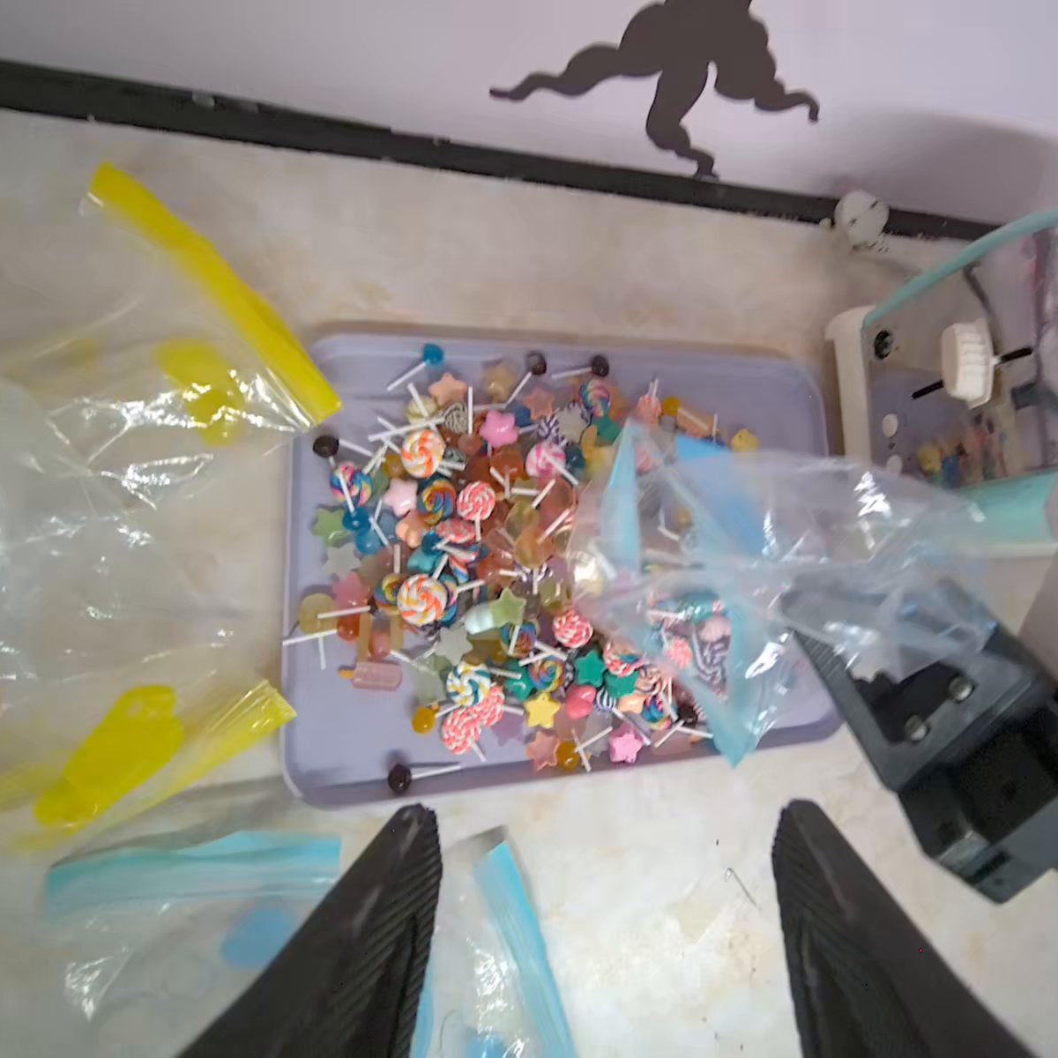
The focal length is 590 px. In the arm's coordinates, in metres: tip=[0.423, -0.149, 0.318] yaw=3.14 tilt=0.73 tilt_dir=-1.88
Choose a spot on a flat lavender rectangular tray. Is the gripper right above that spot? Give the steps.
Flat lavender rectangular tray: pixel (341, 741)
Spot straight below the gripper: (476, 704)
Offset right in the picture ≈ -0.077 m
Offset up in the picture ≈ -0.019 m
Picture right, in the arm's axes = (cos(yaw), sin(yaw)) = (cos(3.14), sin(3.14)) = (-1.000, 0.002)
Picture up, in the arm's axes = (-sin(yaw), cos(yaw)) = (-0.002, -1.000)
Move = offset right * picture right + offset up * picture up = -0.077 * (-1.000, 0.002) + (-0.019) * (-0.002, -1.000) = (0.077, 0.019) m
New position = tip + move = (0.423, -0.149) + (0.077, 0.019) = (0.500, -0.130) m
Distance to move = sqrt(0.077^2 + 0.019^2) = 0.079 m
Lined up (within 0.02 m)? 0.079 >= 0.02, so no
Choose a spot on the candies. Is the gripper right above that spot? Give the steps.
Candies: pixel (480, 570)
Spot straight below the gripper: (476, 704)
Offset right in the picture ≈ -0.003 m
Offset up in the picture ≈ 0.073 m
Picture right, in the arm's axes = (cos(yaw), sin(yaw)) = (cos(3.14), sin(3.14)) = (-1.000, 0.002)
Picture up, in the arm's axes = (-sin(yaw), cos(yaw)) = (-0.002, -1.000)
Move = offset right * picture right + offset up * picture up = -0.003 * (-1.000, 0.002) + 0.073 * (-0.002, -1.000) = (0.003, -0.073) m
New position = tip + move = (0.423, -0.149) + (0.003, -0.073) = (0.426, -0.222) m
Distance to move = sqrt(0.003^2 + (-0.073)^2) = 0.073 m
Lined up (within 0.02 m)? 0.073 >= 0.02, so no
